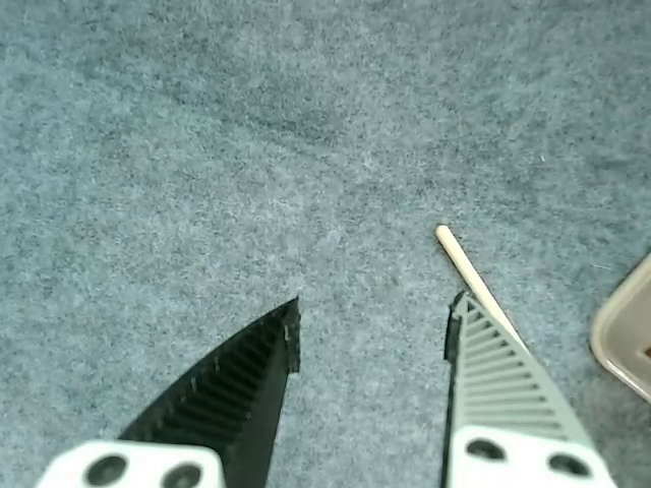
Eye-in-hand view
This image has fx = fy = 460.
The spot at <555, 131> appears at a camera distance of 18 cm.
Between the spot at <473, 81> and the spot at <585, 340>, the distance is 11 cm.
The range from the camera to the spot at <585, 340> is 19 cm.
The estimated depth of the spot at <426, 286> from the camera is 19 cm.
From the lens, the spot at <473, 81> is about 18 cm away.
